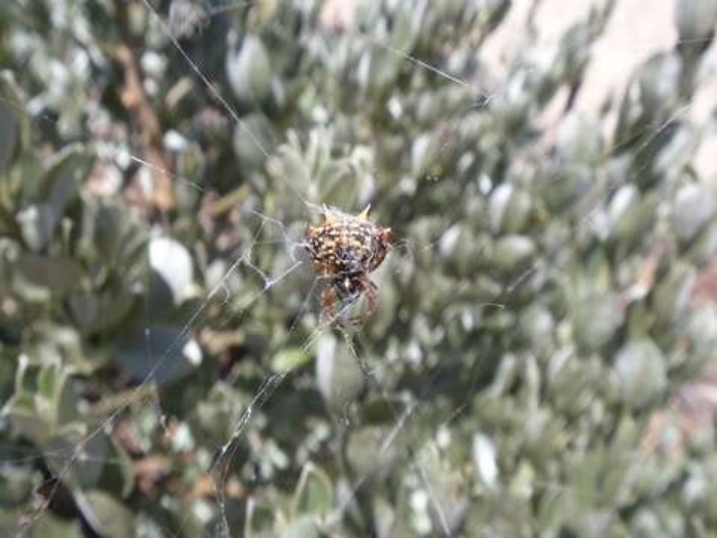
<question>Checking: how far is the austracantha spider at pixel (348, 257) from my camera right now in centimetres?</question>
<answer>about 14.1 cm</answer>
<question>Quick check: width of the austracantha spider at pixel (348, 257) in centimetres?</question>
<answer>about 0.7 cm</answer>
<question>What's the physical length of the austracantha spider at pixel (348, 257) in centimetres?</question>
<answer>about 1.1 cm</answer>
